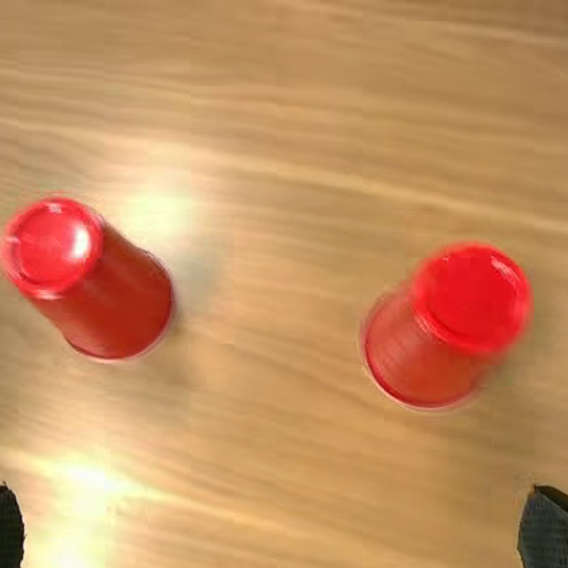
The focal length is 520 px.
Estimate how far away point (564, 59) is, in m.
0.443
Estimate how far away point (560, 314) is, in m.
0.387
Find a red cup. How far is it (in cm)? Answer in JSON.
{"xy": [105, 292], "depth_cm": 32.2}
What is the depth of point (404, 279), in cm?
40.2
